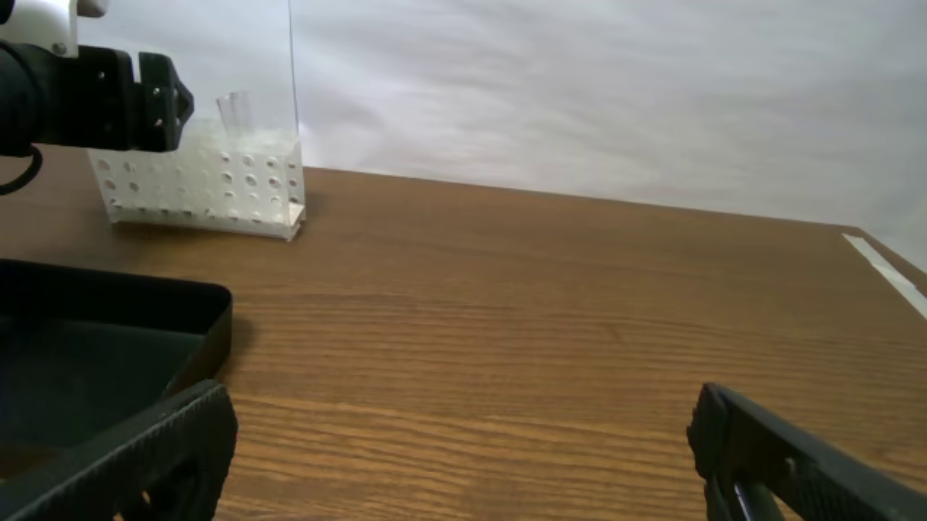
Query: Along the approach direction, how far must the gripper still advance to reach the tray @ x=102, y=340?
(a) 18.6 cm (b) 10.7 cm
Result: (a)
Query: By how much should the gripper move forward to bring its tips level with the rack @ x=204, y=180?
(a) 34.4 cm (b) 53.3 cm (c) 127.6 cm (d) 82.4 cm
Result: (a)
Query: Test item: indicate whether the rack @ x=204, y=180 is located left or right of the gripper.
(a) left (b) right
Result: (a)
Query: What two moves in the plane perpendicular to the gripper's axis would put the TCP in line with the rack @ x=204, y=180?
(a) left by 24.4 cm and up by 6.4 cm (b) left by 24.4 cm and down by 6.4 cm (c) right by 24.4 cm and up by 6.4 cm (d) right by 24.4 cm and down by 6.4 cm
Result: (b)
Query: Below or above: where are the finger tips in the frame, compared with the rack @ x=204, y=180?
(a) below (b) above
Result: (a)
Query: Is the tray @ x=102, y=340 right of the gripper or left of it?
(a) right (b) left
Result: (b)
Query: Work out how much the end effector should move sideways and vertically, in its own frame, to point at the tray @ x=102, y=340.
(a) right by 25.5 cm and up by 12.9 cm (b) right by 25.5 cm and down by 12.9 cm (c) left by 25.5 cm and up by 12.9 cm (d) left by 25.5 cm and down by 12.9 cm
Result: (d)
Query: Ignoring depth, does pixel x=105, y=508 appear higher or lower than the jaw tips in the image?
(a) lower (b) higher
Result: (a)
